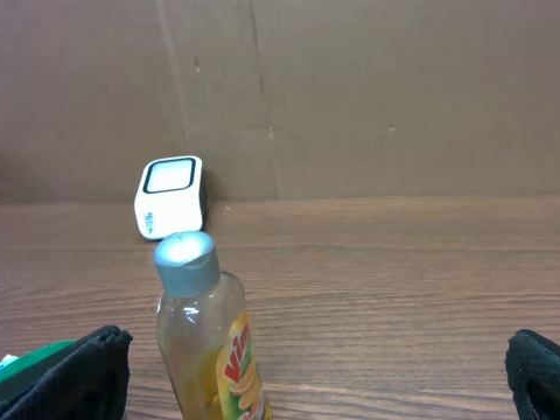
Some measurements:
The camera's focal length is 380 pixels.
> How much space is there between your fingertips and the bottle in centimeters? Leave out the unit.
13.0
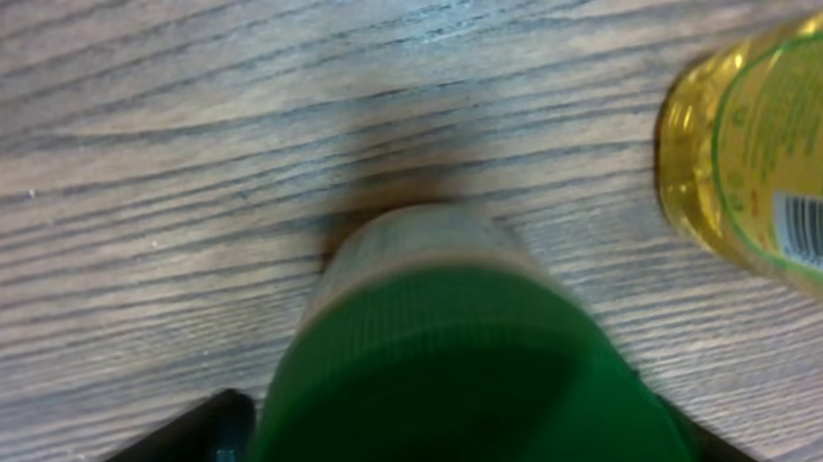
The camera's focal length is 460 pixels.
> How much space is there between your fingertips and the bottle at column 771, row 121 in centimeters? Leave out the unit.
9.4
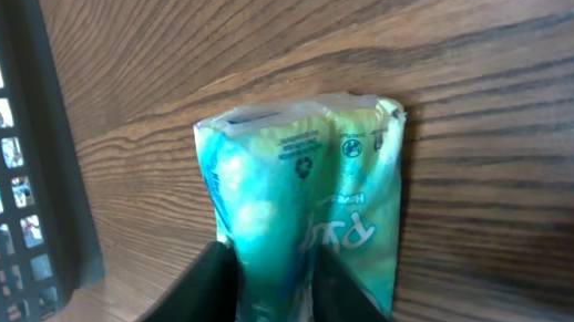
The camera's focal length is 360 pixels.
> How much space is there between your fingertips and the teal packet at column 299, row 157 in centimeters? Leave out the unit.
3.3
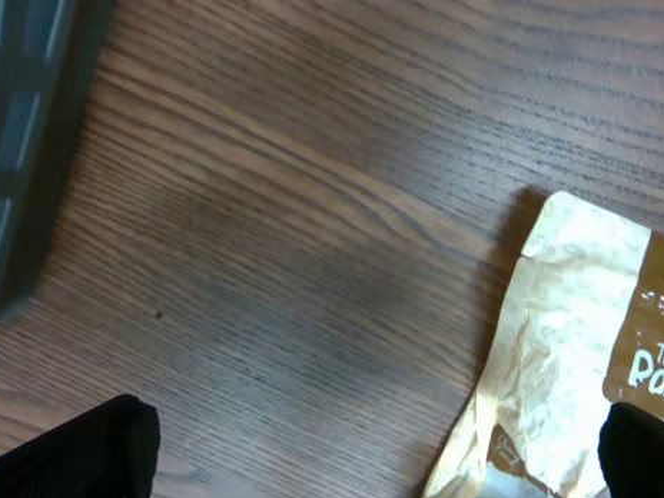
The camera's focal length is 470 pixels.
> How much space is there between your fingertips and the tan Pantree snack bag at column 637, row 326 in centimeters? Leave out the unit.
12.7
